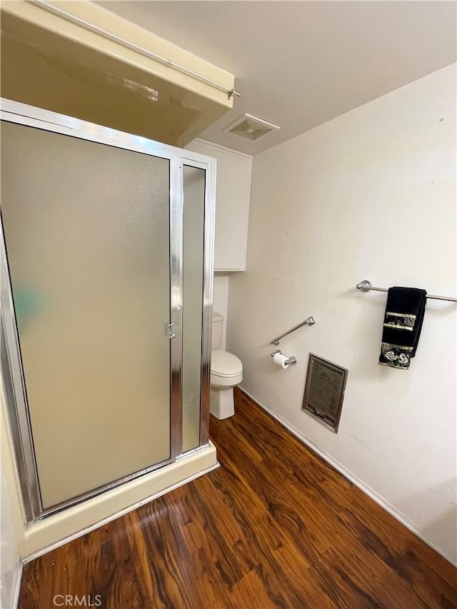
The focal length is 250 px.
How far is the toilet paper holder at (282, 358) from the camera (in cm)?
205.1
